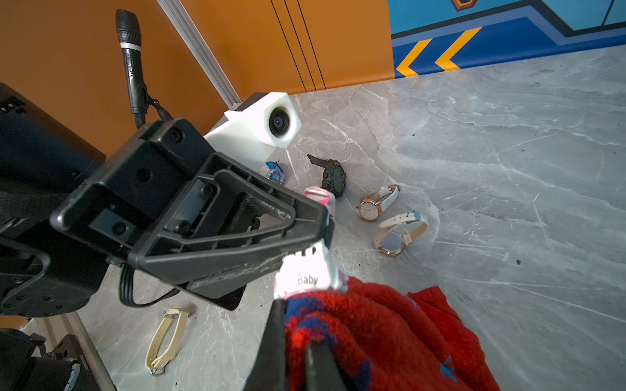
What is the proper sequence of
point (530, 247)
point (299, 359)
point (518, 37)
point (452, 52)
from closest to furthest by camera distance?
point (299, 359)
point (530, 247)
point (518, 37)
point (452, 52)

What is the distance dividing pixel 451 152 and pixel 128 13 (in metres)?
0.691

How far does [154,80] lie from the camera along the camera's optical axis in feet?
2.186

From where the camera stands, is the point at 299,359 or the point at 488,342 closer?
the point at 299,359

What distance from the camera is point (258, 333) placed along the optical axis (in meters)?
0.285

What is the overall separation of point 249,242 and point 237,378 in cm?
26.0

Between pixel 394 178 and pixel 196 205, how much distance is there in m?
0.309

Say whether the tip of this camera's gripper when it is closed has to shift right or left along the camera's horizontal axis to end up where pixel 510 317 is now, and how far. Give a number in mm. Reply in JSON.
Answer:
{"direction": "right", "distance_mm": 189}

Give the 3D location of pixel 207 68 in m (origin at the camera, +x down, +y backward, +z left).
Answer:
(-0.410, -0.791, 0.355)

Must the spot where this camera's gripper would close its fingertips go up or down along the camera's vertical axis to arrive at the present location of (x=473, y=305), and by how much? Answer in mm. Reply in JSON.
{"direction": "down", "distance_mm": 56}

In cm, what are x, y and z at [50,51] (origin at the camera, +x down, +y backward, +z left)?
(-29.4, -49.6, 58.1)

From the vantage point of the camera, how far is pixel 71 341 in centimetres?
39.9

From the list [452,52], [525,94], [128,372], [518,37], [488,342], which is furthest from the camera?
[452,52]

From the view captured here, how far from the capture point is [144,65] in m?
0.642

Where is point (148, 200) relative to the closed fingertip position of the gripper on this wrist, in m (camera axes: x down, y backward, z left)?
(-0.046, -0.011, 0.077)

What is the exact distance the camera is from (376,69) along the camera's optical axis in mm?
561

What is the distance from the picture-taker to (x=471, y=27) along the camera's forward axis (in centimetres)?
42.3

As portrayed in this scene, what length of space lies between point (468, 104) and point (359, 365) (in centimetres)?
45.2

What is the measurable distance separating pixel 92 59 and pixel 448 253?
0.854m

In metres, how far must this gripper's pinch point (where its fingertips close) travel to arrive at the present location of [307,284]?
0.020

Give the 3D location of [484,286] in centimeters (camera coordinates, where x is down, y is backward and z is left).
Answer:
(9.1, -22.4, -18.2)

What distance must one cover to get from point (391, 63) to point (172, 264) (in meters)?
0.605

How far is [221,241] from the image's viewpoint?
0.095 meters

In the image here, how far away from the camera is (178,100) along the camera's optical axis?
724 millimetres

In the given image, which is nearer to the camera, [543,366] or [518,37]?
[543,366]

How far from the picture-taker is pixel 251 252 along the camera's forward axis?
9.0 cm

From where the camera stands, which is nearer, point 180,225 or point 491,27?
point 180,225
